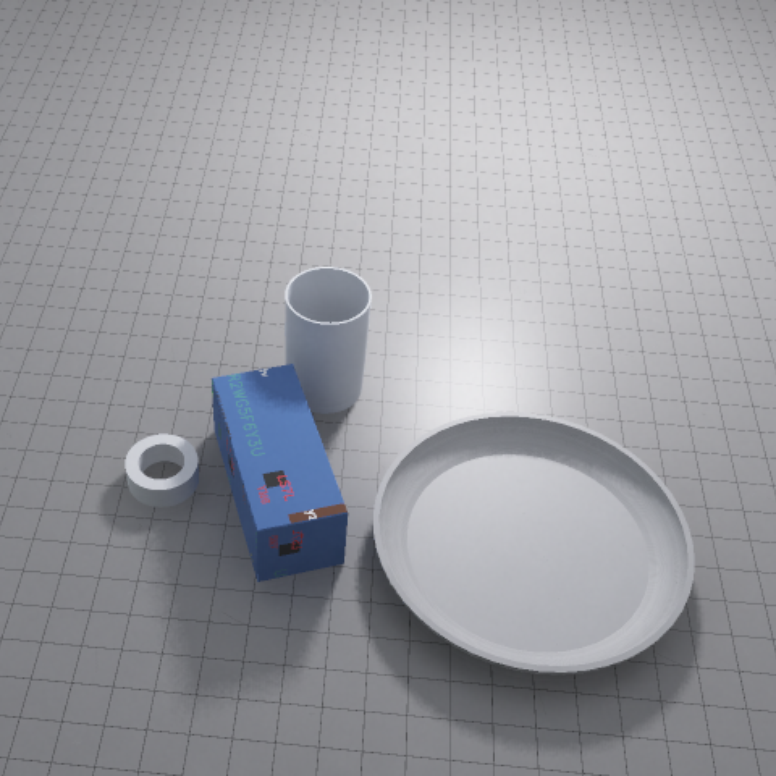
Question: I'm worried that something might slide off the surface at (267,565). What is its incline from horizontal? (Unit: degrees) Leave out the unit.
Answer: 90

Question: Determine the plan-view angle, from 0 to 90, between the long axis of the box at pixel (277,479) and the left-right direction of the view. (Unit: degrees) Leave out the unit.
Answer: 72

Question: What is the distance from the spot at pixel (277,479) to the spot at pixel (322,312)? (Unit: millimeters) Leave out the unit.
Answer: 169

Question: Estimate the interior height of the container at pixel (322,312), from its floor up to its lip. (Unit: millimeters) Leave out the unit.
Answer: 89

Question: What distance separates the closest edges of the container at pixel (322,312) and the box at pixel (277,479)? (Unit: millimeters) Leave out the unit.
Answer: 10

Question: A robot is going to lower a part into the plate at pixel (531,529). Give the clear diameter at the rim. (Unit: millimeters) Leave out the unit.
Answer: 199

